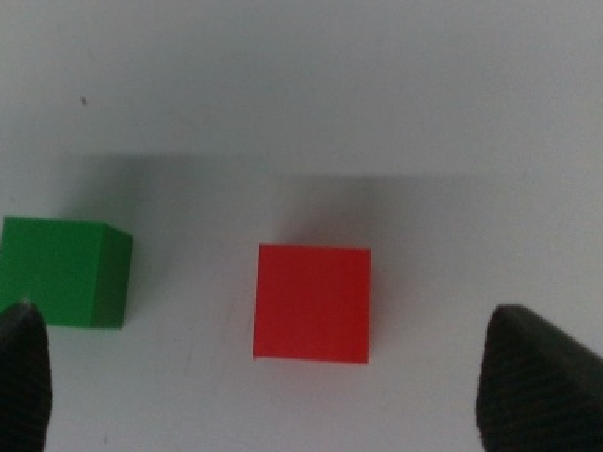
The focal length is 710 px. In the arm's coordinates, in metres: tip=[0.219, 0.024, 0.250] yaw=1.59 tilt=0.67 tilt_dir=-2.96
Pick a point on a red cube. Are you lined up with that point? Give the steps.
Red cube: pixel (313, 283)
Where the gripper would land if lowered vertically: (303, 389)
Gap right in the image ≈ 0.008 m
Gap up in the image ≈ 0.041 m
Image right, in the arm's axes = (cos(yaw), sin(yaw)) = (cos(1.59), sin(1.59)) = (-0.019, 1.000)
Image up, in the arm's axes = (-sin(yaw), cos(yaw)) = (-1.000, -0.019)
Move = gap right × image right + gap up × image up = 0.008 × (-0.019, 1.000) + 0.041 × (-1.000, -0.019) = (-0.041, 0.007) m
Goal = tip + move = (0.219, 0.024) + (-0.041, 0.007) = (0.178, 0.031) m
Distance to move = √((-0.041)² + 0.007²) = 0.042 m
Lined up (within 0.02 m)? 0.042 ≥ 0.02, so no
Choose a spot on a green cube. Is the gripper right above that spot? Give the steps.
Green cube: pixel (62, 267)
Where the gripper would land if lowered vertically: (303, 389)
Gap right in the image ≈ -0.101 m
Gap up in the image ≈ 0.050 m
Image right, in the arm's axes = (cos(yaw), sin(yaw)) = (cos(1.59), sin(1.59)) = (-0.019, 1.000)
Image up, in the arm's axes = (-sin(yaw), cos(yaw)) = (-1.000, -0.019)
Move = gap right × image right + gap up × image up = -0.101 × (-0.019, 1.000) + 0.050 × (-1.000, -0.019) = (-0.048, -0.102) m
Goal = tip + move = (0.219, 0.024) + (-0.048, -0.102) = (0.171, -0.078) m
Distance to move = √((-0.048)² + (-0.102)²) = 0.113 m
Lined up (within 0.02 m)? 0.113 ≥ 0.02, so no
